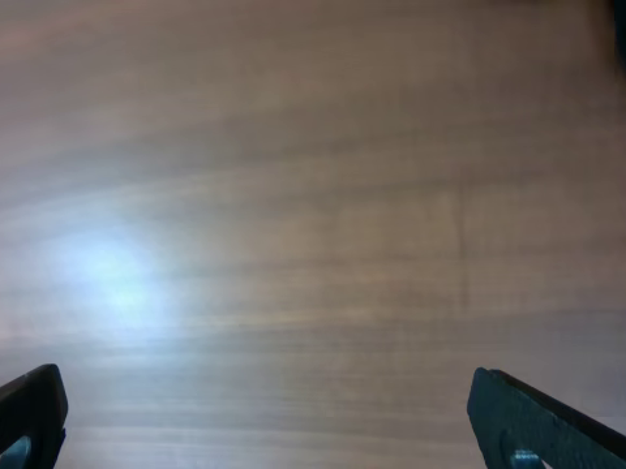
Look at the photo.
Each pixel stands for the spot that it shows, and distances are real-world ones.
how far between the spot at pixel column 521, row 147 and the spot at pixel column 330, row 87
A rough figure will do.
17 centimetres
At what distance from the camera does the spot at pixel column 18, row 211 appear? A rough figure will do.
43 centimetres
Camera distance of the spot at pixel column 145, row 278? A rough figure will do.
39 centimetres
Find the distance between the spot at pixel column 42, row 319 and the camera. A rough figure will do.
40 centimetres
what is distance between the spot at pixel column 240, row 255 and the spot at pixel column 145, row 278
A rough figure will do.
10 centimetres
